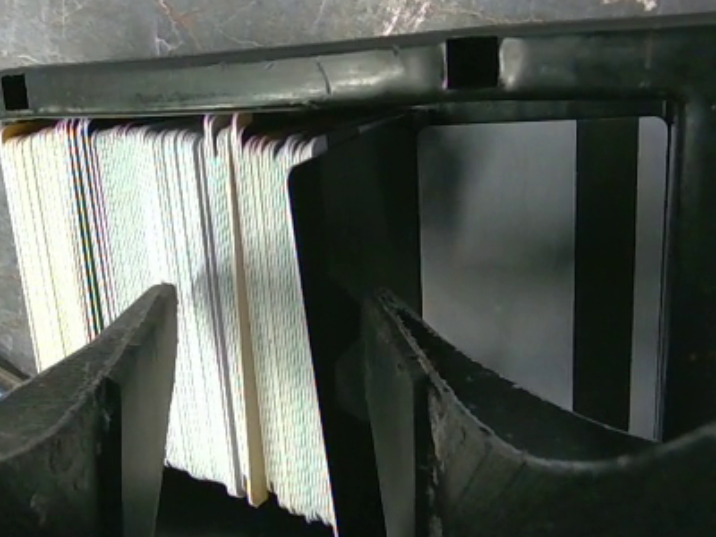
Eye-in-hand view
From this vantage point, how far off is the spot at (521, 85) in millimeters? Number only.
94
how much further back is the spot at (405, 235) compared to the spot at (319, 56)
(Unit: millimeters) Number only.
67
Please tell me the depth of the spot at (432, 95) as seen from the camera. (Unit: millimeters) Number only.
100
